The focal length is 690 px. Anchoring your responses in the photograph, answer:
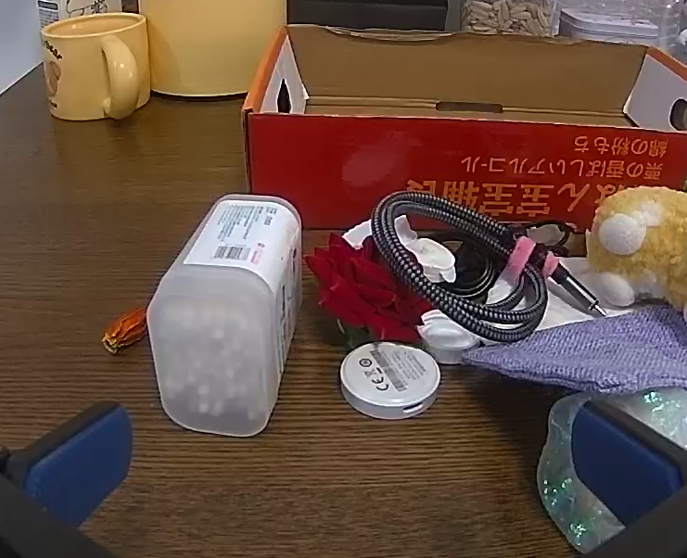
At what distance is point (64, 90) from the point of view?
53.5cm

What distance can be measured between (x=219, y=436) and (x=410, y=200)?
0.138m

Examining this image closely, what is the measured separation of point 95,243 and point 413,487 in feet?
0.777

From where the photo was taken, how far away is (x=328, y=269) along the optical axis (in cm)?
29.2

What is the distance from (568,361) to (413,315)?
0.068m

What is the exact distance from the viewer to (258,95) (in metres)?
0.378

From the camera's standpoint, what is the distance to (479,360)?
10.98 inches

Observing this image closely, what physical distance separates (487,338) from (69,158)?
35.1 centimetres

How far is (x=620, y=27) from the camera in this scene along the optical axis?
0.678 metres

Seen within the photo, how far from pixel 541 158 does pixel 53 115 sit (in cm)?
42.0

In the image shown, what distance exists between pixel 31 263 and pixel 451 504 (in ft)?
0.863

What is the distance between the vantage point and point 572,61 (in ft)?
1.810

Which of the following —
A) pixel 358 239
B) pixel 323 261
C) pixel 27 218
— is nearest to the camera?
pixel 323 261

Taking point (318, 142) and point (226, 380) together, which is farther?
point (318, 142)

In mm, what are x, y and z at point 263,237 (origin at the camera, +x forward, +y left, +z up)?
(258, 30, 15)

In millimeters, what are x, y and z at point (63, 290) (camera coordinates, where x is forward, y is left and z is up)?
(338, 145, -7)

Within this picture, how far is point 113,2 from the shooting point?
641mm

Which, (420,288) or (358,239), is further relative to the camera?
(358,239)

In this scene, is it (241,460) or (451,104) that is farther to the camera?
(451,104)

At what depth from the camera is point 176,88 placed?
1.925 ft

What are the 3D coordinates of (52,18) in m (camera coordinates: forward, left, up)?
(0.619, 0.296, 0.259)

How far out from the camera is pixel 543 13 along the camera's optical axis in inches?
26.28

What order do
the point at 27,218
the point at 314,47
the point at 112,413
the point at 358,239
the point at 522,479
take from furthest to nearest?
the point at 314,47 → the point at 27,218 → the point at 358,239 → the point at 522,479 → the point at 112,413
